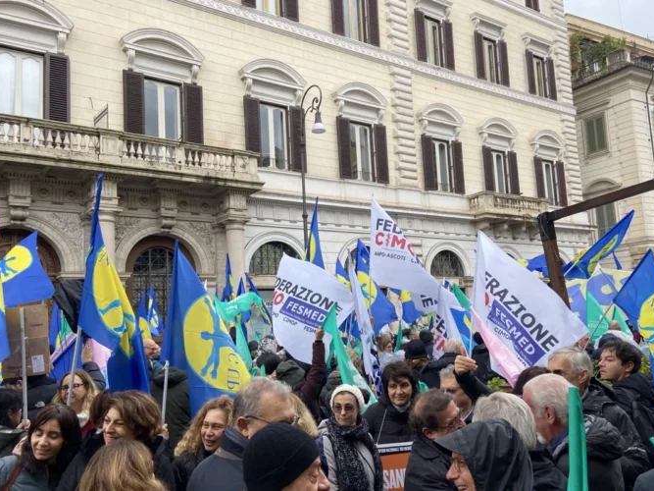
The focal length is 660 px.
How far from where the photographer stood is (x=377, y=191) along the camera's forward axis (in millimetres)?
20029

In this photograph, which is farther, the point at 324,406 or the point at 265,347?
the point at 265,347

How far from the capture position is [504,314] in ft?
17.6

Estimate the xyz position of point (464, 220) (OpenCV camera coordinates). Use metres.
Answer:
(4.63, -0.84, 22.02)

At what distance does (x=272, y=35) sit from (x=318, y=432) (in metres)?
16.2

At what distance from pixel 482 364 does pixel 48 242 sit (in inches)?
430

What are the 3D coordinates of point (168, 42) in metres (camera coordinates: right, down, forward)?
(-4.01, -5.11, 16.60)

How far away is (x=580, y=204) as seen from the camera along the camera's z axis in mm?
7269

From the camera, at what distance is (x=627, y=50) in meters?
33.6

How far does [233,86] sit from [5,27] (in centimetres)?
561

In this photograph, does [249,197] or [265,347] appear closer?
[265,347]

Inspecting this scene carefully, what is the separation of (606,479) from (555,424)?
34cm

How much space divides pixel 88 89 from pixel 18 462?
13531mm

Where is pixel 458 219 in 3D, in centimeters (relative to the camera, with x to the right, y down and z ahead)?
(438, -87, 2179)

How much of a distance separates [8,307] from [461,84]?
61.9 ft

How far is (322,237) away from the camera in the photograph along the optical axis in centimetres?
1852

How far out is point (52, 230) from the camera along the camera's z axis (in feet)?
47.2

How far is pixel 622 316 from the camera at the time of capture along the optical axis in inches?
432

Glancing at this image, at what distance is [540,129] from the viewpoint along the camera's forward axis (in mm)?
25256

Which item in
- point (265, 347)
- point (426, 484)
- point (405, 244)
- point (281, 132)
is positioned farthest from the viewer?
point (281, 132)

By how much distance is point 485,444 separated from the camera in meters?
2.63

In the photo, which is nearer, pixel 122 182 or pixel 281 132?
pixel 122 182

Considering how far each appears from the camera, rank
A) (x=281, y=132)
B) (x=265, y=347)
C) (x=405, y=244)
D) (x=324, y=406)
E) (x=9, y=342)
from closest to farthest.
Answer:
(x=324, y=406) < (x=9, y=342) < (x=405, y=244) < (x=265, y=347) < (x=281, y=132)
